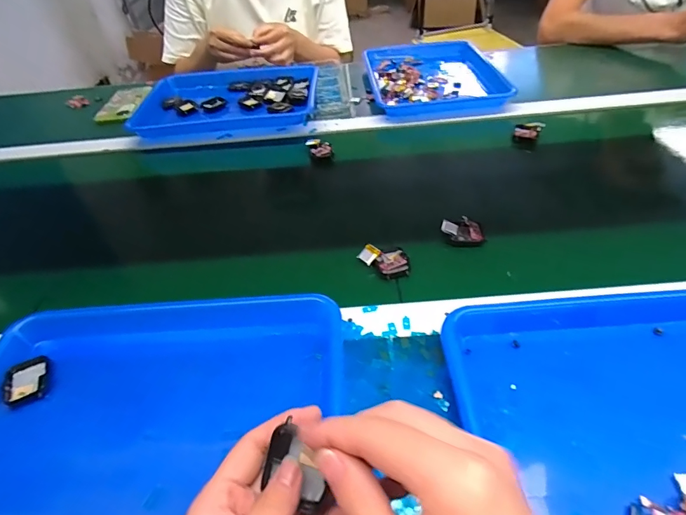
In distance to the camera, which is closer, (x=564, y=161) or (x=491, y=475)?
(x=491, y=475)

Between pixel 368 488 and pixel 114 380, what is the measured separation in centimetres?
34.3

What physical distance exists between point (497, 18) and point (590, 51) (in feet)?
5.526

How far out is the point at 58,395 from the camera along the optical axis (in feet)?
1.297

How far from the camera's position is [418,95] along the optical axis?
0.761 m

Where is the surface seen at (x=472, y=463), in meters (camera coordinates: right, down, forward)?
(0.050, 0.080, 0.162)

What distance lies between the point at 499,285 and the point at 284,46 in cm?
63.2

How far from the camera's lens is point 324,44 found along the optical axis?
1030 mm

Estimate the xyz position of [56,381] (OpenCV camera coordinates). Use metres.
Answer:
(-0.270, 0.117, 0.394)

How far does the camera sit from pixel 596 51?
89.9 centimetres

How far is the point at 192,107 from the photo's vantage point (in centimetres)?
77.6

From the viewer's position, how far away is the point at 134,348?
42.3 cm

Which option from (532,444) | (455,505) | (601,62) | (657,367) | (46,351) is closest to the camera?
(455,505)

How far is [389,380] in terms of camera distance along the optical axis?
14.95 inches

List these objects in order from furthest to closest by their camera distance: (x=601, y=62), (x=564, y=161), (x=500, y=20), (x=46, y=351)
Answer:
(x=500, y=20) > (x=601, y=62) > (x=564, y=161) > (x=46, y=351)

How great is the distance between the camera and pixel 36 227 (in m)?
1.155

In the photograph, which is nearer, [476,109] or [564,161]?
[564,161]

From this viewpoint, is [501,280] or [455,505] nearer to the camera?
[455,505]

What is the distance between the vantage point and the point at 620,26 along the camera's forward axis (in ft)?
2.816

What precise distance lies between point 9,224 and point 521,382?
1.207 meters

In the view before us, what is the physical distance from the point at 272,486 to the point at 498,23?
8.829ft

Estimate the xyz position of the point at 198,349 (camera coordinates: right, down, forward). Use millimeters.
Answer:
(-154, 98, 446)

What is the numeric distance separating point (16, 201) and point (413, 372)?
1.057 m
